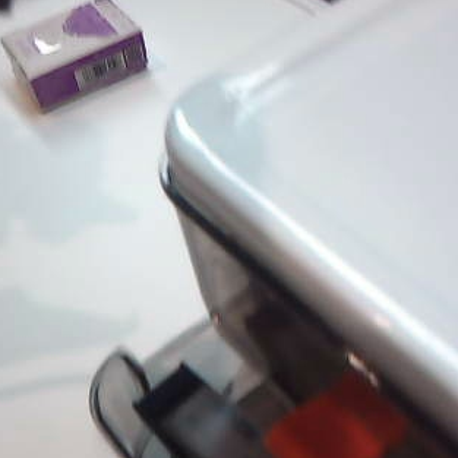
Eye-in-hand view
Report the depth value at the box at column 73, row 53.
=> 39.4 centimeters
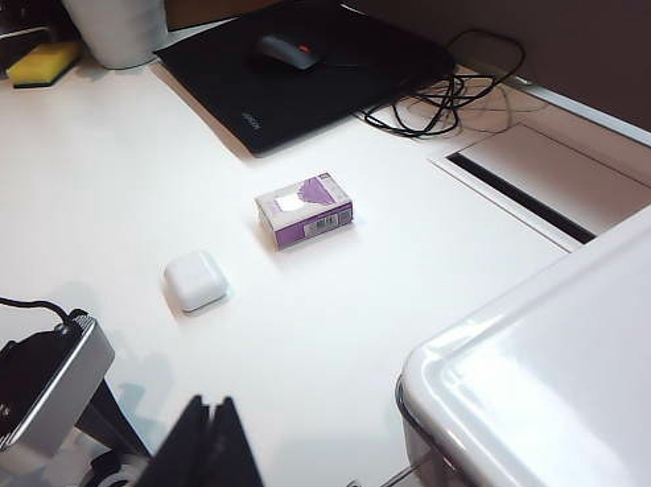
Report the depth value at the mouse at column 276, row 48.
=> 76.1 centimeters
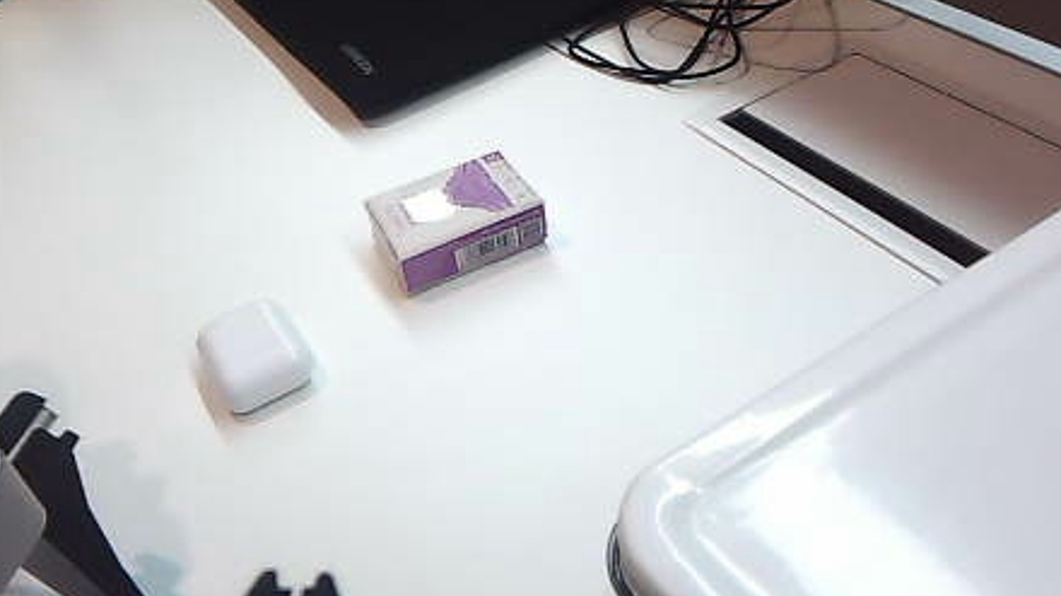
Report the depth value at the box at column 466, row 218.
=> 51.4 centimeters
